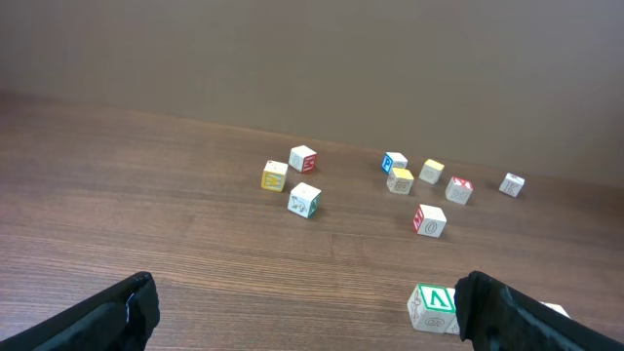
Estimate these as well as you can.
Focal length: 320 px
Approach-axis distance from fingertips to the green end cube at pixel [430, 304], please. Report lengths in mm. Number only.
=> 132
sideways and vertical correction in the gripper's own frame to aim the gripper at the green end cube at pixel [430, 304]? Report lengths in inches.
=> right: 4.1; down: 6.1
